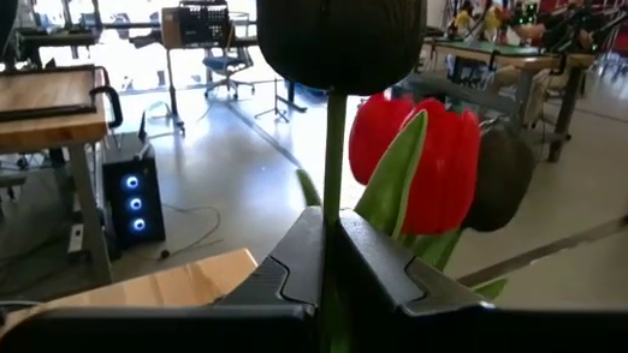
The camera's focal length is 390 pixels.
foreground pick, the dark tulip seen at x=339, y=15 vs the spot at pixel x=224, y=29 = The dark tulip seen at x=339, y=15.
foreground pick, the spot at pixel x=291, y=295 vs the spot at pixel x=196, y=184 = The spot at pixel x=291, y=295.
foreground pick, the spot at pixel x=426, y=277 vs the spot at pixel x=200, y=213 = The spot at pixel x=426, y=277.
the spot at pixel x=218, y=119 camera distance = 12.5 feet.
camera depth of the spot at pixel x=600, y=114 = 13.8 feet.
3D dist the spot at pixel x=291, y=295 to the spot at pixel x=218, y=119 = 12.9 feet.
